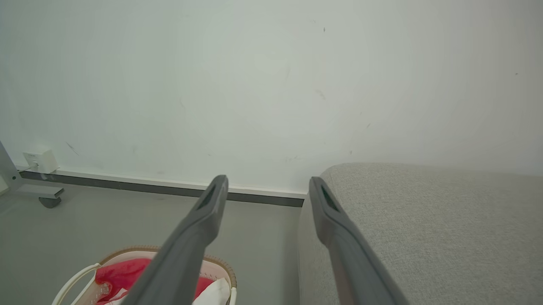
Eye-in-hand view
Between point (341, 63) and point (130, 119), the one more in the foreground is point (341, 63).
The direct distance between point (130, 119) and point (151, 65) works out to 20.5 centimetres.
The camera depth at point (151, 152) is 75.4 centimetres.
Depth-wise, of point (151, 65) and point (322, 259), the nearer is point (322, 259).
From where the picture was taken, point (132, 69) is about 61.1 centimetres away.
The image puts point (257, 87) at a depth of 60.8 centimetres.
